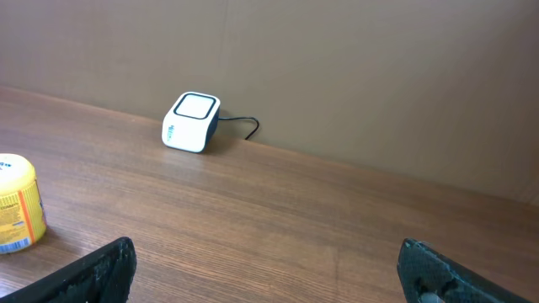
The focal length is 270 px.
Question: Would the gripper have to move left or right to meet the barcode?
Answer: Left.

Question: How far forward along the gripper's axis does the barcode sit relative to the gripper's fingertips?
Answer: Roughly 0.138 metres.

